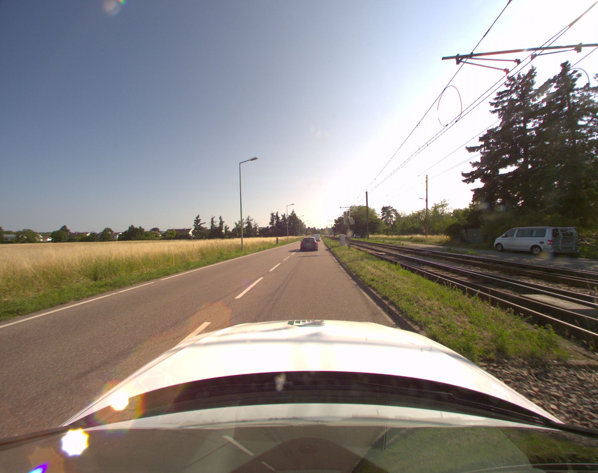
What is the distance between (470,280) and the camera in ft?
24.9

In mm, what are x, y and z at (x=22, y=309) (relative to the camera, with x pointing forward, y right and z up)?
(4882, -5886, -1520)

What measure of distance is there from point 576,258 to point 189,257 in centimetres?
2288

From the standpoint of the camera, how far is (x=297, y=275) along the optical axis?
893cm

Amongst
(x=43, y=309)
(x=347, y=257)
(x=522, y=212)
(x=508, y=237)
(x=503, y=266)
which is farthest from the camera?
(x=522, y=212)

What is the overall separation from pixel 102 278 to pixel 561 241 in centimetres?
2413

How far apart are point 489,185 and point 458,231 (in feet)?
25.6

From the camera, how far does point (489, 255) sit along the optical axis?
13.8 meters

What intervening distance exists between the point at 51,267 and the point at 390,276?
33.8 feet

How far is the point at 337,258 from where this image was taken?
14355mm

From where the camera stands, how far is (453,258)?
12642mm

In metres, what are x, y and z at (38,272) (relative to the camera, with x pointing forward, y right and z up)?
(6.57, -7.47, -1.02)

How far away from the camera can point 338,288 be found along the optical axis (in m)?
6.54

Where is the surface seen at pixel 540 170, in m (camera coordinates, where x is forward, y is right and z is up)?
(21.24, 23.34, 6.29)

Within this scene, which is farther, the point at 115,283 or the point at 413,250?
the point at 413,250

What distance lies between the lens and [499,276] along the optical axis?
7235 mm

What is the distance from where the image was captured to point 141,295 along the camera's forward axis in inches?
243

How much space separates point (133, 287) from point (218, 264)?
5817 mm

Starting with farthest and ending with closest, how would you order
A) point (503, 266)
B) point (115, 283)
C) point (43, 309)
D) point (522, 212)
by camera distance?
point (522, 212)
point (503, 266)
point (115, 283)
point (43, 309)

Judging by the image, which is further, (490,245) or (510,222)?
(490,245)

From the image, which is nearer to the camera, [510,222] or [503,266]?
[503,266]

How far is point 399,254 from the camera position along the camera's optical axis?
693 inches

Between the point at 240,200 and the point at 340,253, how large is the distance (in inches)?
415
